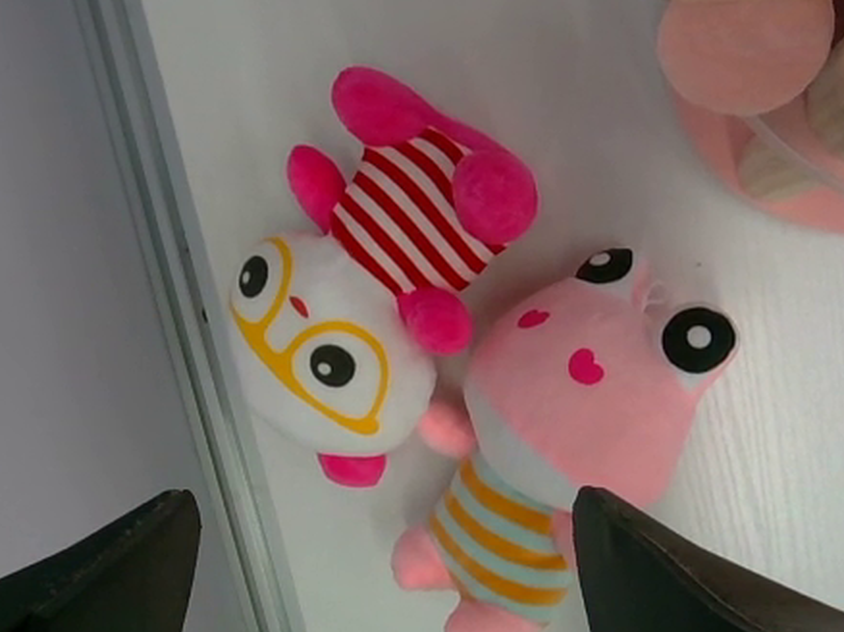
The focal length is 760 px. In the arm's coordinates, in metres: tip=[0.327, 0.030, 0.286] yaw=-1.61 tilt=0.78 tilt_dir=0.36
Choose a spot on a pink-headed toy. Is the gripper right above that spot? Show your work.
Pink-headed toy: at (588, 380)
Where the gripper would land: (543, 390)
Offset right in the picture ~ 0.018 m
Offset up in the picture ~ 0.005 m
Picture right, in the arm's axes = (cos(yaw), sin(yaw)) = (cos(-1.61), sin(-1.61)) = (-0.039, -0.999)
Picture up, in the arm's axes = (-sin(yaw), cos(yaw)) = (0.999, -0.039)
Move = offset right * picture right + offset up * picture up = 0.018 * (-0.039, -0.999) + 0.005 * (0.999, -0.039) = (0.004, -0.018) m
Target = tip + move = (0.327, 0.030) + (0.004, -0.018) = (0.331, 0.012) m
Distance to move = sqrt(0.004**2 + (-0.018)**2) = 0.018 m
Lined up (within 0.02 m)? 0.018 < 0.02, so yes
